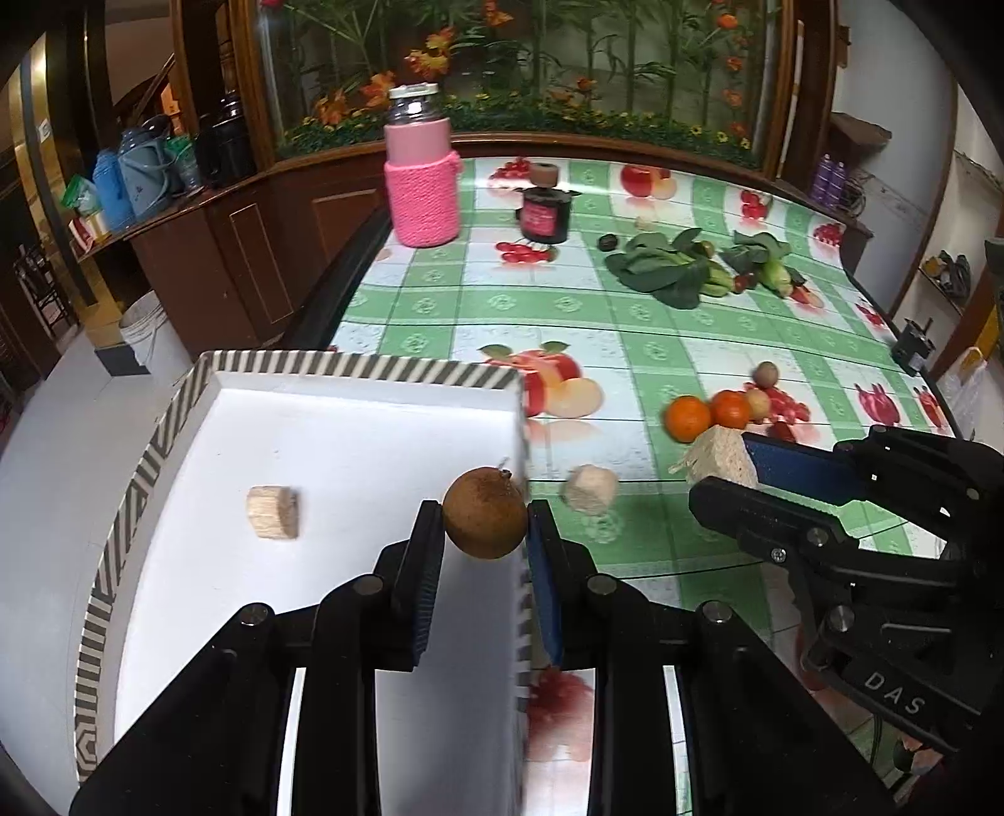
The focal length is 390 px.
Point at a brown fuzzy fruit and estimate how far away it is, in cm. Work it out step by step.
Location: (482, 505)
Endpoints: (464, 473), (504, 555)
Size in the image = √((504 − 464)² + (555 − 473)²) = 91 px
Real size ≈ 2.7 cm
Distance from the camera = focal length × real size / size in the image = 390 × 2.7 / 91 = 11.6 cm
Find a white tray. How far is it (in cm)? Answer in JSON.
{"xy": [364, 443], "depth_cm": 22.3}
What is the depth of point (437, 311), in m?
0.324
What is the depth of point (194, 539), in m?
0.169
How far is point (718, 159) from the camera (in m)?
0.973
